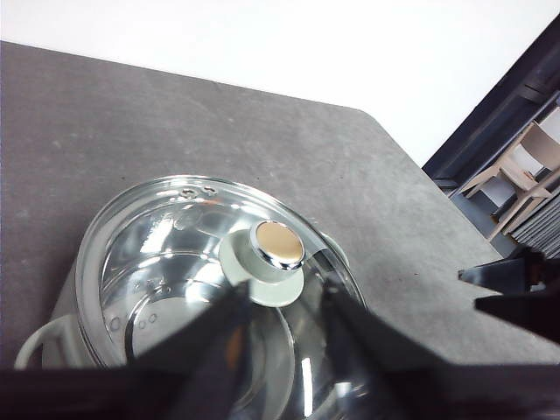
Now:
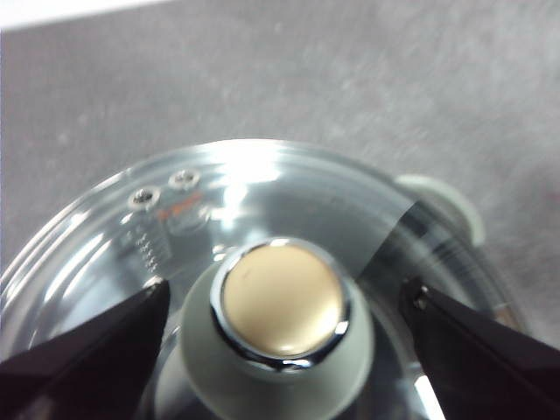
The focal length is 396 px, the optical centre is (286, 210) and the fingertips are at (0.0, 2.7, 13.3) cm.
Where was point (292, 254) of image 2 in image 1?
[284, 230]
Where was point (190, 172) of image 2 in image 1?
[212, 187]
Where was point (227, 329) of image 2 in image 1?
[259, 246]
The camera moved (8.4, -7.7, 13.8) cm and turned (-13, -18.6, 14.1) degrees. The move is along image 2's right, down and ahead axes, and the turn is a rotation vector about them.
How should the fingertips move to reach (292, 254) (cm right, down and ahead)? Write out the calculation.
Match in image 1: (284, 230)
Lens distortion: small
Without the rotation = (284, 230) rotated by (13, 18.6, -14.1) degrees = (411, 121)
Disparity in y = 121 - 254 = -133 px
Pixels from centre = 121 - 210 = -89 px
Depth = (focal length * move down - pixels from centre * move ahead) / disparity = (396 * (-7.7) - (-89) * 13.8) / (-133) = (-3049.2 - (-1228.2)) / (-133) = -1821 / (-133) = 13.7 cm
Right of the camera = (x - centre x) * depth / focal length = (292 - 286) * 13.7 / 396 = 0.2 cm
Down from the camera = (y - centre y) * depth / focal length = (254 - 210) * 13.7 / 396 = 1.5 cm
Offset = (right, down, depth) - fingertips = (0.2, 1.5, 13.7) - (0.0, 2.7, 13.3) = (0.2, -1.2, 0.4) cm
Would closing now pinch that exact spot? maybe
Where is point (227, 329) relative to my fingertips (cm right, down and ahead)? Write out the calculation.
Match in image 1: (259, 246)
Lens distortion: small
Without the rotation = (259, 246) rotated by (13, 18.6, -14.1) degrees = (388, 145)
Disparity in y = 145 - 329 = -184 px
Pixels from centre = 145 - 210 = -65 px
Depth = (focal length * move down - pixels from centre * move ahead) / disparity = (396 * (-7.7) - (-65) * 13.8) / (-184) = (-3049.2 - (-897)) / (-184) = -2152.2 / (-184) = 11.7 cm
Right of the camera = (x - centre x) * depth / focal length = (227 - 286) * 11.7 / 396 = -1.7 cm
Down from the camera = (y - centre y) * depth / focal length = (329 - 210) * 11.7 / 396 = 3.5 cm
Offset = (right, down, depth) - fingertips = (-1.7, 3.5, 11.7) - (0.0, 2.7, 13.3) = (-1.7, 0.8, -1.6) cm
Would closing now pinch that exact spot? yes
